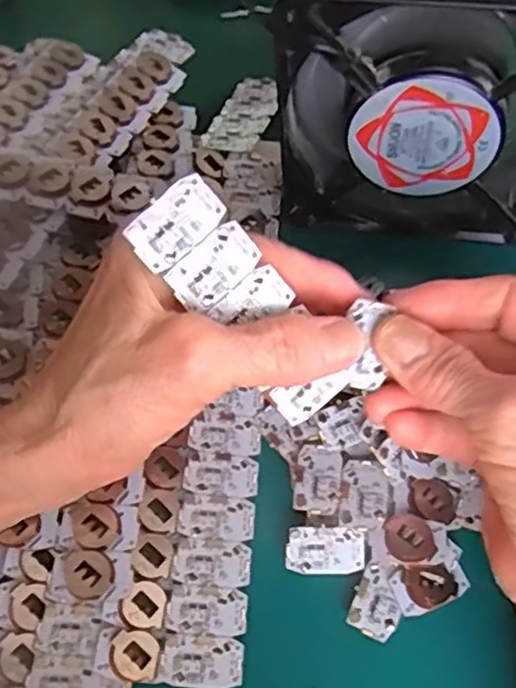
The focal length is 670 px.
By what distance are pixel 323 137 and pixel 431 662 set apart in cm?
23.1

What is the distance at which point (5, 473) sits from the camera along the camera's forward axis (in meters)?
0.21

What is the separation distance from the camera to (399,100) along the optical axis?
0.27 metres

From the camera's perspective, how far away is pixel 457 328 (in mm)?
237

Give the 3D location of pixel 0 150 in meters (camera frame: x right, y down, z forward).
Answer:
(-0.118, -0.088, 0.324)

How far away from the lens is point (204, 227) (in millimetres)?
216

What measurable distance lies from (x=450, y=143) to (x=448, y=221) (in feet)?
0.19

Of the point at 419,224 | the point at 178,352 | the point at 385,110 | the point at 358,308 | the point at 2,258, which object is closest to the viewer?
the point at 178,352

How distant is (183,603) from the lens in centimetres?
25.1

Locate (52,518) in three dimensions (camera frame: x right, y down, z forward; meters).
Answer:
(-0.080, 0.068, 0.260)

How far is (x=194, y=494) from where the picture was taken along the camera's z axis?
0.891 feet

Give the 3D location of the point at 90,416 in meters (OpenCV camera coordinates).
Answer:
(-0.051, 0.023, 0.208)

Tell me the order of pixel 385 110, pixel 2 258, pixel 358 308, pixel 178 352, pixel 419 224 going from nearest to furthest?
pixel 178 352, pixel 358 308, pixel 385 110, pixel 2 258, pixel 419 224

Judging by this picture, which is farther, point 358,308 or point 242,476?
point 242,476

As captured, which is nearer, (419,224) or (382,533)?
(382,533)

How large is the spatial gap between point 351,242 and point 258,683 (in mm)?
214

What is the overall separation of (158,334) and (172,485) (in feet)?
0.29

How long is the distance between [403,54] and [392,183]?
0.183ft

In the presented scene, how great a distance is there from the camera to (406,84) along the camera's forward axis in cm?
26.4

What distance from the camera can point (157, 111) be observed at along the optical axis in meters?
0.36

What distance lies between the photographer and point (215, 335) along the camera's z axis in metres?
0.21

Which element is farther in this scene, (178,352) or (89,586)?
(89,586)
